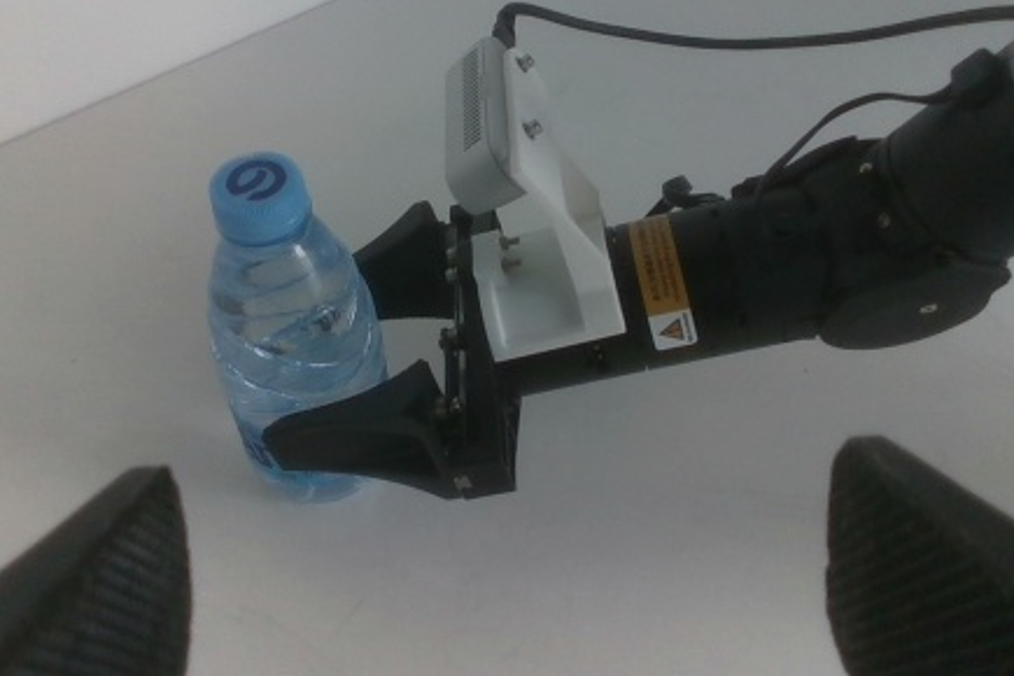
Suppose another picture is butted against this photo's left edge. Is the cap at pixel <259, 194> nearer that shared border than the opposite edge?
Yes
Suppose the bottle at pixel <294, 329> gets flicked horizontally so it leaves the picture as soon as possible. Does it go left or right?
Left
